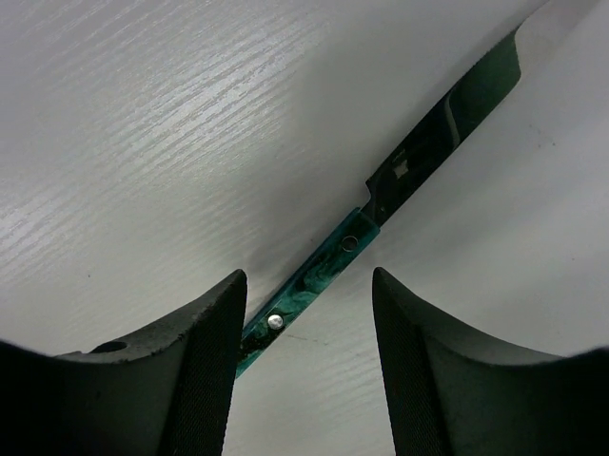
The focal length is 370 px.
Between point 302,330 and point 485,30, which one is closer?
point 485,30

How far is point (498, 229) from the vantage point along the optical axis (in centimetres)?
15.5

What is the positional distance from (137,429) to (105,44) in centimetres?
12.9

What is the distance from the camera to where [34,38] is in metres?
0.13

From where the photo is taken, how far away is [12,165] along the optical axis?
0.477 ft

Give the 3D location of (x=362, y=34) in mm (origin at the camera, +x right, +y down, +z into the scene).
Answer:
(18, -69, 131)

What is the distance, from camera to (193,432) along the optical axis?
3.39 inches

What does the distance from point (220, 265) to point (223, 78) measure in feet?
0.25

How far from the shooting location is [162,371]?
0.223ft

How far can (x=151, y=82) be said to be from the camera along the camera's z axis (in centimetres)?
13.6

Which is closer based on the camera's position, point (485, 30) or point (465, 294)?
point (485, 30)

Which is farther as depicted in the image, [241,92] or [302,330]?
[302,330]

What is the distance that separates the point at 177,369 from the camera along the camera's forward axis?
75 millimetres

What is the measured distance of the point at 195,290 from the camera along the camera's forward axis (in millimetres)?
164

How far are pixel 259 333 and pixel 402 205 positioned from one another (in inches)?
3.27

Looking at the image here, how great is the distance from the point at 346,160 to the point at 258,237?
4.8 centimetres

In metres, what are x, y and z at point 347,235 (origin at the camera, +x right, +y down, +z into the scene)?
(0.015, 0.002, 0.150)
